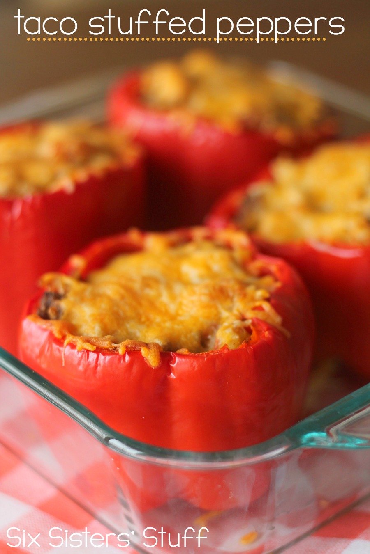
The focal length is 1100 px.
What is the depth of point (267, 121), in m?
0.449
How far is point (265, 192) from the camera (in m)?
0.414
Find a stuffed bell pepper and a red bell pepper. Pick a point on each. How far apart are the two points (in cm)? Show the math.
Stuffed bell pepper: pixel (177, 338), depth ≈ 32.0 cm
Red bell pepper: pixel (181, 378), depth ≈ 31.0 cm
Difference in the image plane ≈ 1.1 cm
Depth difference = 32.0 - 31.0 = 1.0 cm
Total distance = √(difference in the image plane² + depth difference²) = √(1.1² + 1.0²) = 1.5 cm
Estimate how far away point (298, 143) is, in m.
0.450
